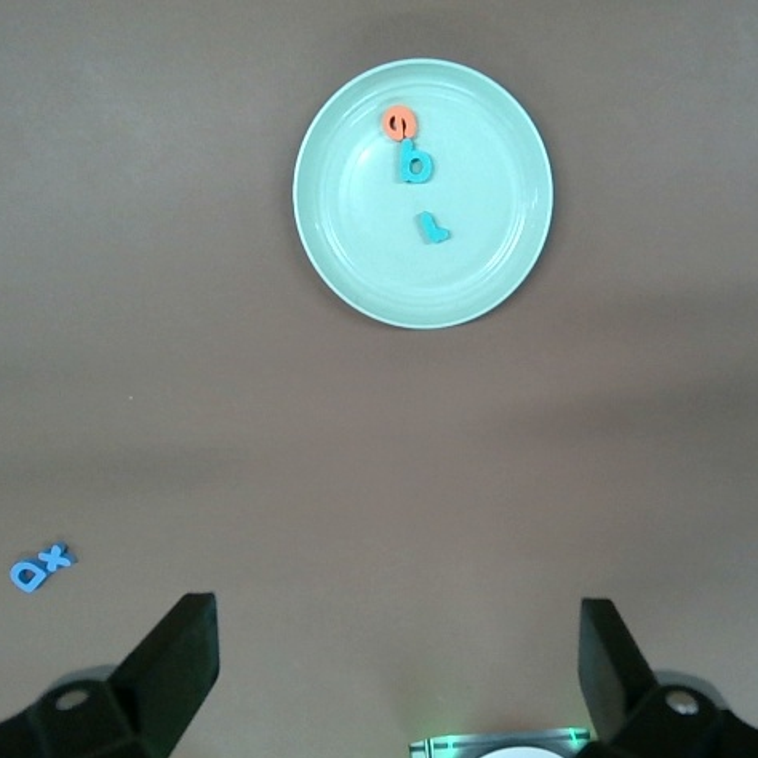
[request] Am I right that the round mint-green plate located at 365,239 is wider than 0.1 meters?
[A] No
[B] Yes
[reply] [B]
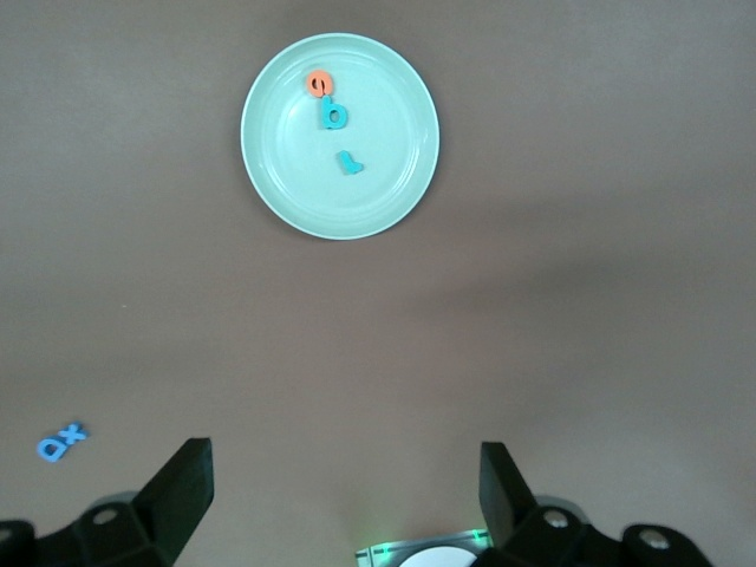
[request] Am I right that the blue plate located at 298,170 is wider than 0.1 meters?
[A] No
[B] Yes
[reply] [B]
